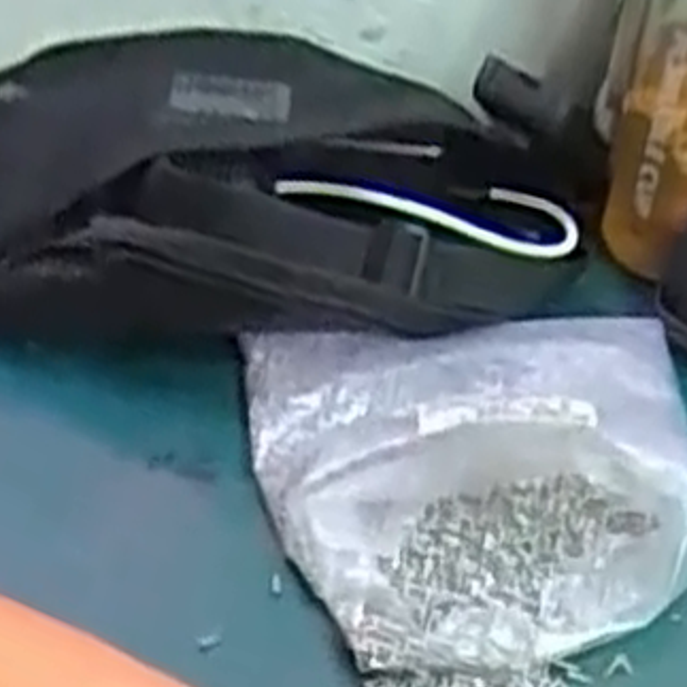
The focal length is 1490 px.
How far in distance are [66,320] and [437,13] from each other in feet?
0.812

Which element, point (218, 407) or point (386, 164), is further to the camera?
point (386, 164)

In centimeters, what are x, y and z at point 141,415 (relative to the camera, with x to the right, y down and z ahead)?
(-7.6, 2.8, 57.1)

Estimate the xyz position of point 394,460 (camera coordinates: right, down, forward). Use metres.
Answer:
(0.018, 0.041, 0.525)

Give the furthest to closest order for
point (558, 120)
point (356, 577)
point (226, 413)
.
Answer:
point (558, 120) → point (226, 413) → point (356, 577)

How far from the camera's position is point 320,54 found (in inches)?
26.91

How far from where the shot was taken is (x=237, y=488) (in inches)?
21.48

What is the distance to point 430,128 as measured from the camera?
26.28 inches

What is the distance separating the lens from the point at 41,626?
37.5 cm

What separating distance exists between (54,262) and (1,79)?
122 millimetres

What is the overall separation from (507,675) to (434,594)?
0.136 ft

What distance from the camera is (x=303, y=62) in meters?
0.678

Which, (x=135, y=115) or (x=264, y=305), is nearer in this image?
(x=264, y=305)

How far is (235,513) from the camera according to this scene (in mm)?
540

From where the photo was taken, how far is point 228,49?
0.675 m

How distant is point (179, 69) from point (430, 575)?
27.7 cm

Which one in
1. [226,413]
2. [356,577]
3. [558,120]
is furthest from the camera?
[558,120]

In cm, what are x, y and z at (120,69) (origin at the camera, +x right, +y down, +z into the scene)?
(-9.7, -11.9, 67.7)

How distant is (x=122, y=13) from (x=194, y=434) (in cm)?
21.5

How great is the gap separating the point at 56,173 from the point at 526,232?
210mm

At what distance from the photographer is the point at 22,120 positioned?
2.229 ft

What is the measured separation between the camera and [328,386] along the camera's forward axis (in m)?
0.563

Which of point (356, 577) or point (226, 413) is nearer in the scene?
point (356, 577)
